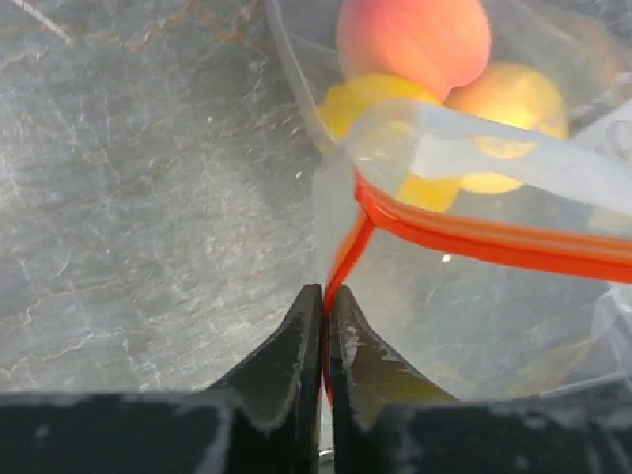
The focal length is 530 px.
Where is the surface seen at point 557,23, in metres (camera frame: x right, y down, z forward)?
(0.166, -0.147, 0.353)

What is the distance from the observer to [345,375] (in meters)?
0.087

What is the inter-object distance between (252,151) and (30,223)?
0.122 metres

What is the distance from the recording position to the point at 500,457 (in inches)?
1.24

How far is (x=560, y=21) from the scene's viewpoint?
1.161 feet

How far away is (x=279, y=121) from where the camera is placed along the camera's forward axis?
30.6 centimetres

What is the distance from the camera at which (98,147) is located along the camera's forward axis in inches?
10.85

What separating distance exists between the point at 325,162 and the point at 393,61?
0.236ft

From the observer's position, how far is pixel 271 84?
29.7 centimetres

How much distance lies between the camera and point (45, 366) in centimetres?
30.6

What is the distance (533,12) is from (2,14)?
0.309 metres

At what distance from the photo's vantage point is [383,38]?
12.03 inches

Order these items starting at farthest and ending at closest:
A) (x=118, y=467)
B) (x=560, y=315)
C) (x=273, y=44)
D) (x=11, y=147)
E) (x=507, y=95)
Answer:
(x=560, y=315)
(x=507, y=95)
(x=273, y=44)
(x=11, y=147)
(x=118, y=467)

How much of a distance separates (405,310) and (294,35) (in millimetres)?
208

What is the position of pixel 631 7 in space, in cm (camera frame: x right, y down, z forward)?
(23.0, -16.7, 37.2)

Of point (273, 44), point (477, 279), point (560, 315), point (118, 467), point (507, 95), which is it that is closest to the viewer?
point (118, 467)

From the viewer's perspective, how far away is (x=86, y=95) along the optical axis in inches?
10.44

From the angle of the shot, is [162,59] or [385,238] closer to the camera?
[162,59]

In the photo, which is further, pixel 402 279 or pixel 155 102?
pixel 402 279

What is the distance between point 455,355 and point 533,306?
0.265 ft

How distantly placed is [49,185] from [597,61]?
37.2 cm

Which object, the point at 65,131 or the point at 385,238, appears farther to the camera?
the point at 385,238

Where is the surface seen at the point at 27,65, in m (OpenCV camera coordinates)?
(-0.136, -0.081, 0.252)
